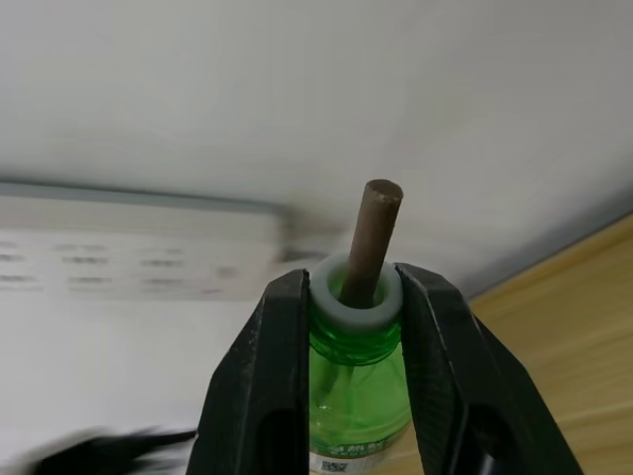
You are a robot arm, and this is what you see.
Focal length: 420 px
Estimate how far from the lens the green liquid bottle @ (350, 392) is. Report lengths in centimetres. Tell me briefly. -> The depth of the green liquid bottle @ (350, 392) is 9.4 cm.
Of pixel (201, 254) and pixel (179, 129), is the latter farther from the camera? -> No.
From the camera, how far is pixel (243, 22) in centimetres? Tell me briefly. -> The depth at pixel (243, 22) is 14.3 cm.
